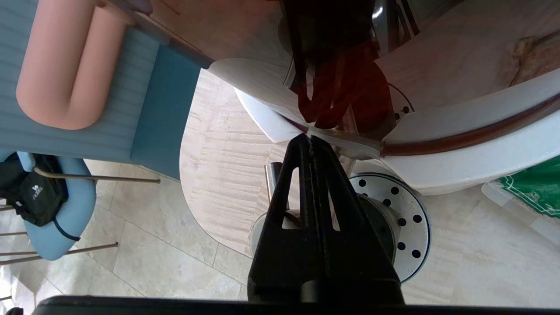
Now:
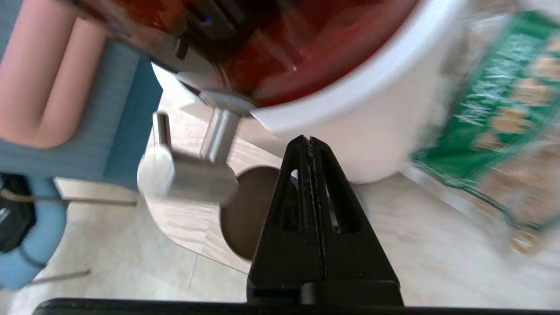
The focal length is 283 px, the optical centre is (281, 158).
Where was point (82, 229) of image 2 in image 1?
[108, 203]
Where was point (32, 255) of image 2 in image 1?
[66, 228]
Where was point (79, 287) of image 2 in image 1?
[109, 257]
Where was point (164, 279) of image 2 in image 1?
[189, 254]
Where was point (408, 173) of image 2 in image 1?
[481, 190]
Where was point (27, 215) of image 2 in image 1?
[60, 191]
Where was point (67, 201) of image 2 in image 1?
[95, 179]
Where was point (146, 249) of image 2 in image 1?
[171, 225]
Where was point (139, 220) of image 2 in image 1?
[163, 197]
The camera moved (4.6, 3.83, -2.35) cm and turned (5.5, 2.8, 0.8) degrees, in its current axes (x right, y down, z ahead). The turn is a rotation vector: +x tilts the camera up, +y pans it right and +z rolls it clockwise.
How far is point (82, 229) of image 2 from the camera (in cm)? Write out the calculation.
In image 1: (108, 203)
Lens distortion: small
Corrected for the turn = (108, 203) rotated by (-5.5, -2.8, -0.8) degrees = (85, 236)
Parallax in y = 236 − 229 = 7 px, too small to triangulate
Estimated depth ≈ 180.3 cm
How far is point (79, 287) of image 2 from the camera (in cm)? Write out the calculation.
In image 1: (109, 257)
Lens distortion: small
Corrected for the turn = (109, 257) rotated by (-5.5, -2.8, -0.8) degrees = (84, 295)
Parallax in y = 295 − 287 = 8 px, too small to triangulate
Estimated depth ≈ 170.6 cm
